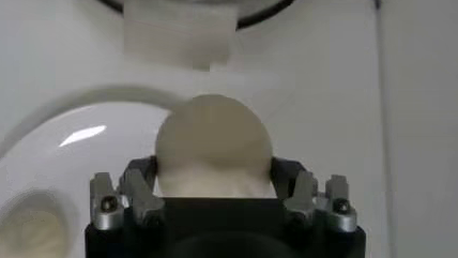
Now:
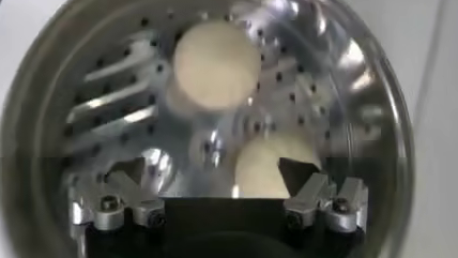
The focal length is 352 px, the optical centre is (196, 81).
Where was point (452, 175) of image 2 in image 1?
out of view
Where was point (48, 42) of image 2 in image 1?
out of view
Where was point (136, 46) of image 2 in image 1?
out of view
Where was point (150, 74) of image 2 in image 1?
out of view
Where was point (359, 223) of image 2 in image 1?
on the gripper
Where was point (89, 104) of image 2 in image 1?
out of view
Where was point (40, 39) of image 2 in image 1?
out of view
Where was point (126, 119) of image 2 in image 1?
out of view
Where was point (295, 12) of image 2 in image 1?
out of view
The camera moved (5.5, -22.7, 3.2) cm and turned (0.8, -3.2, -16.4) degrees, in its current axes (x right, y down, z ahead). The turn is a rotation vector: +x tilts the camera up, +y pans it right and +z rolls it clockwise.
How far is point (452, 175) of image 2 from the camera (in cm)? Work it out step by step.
Match in image 1: out of view, so can't triangulate
Estimated depth ~ 43.3 cm
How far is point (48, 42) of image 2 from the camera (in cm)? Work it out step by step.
Match in image 1: out of view, so can't triangulate
Estimated depth ~ 23.4 cm
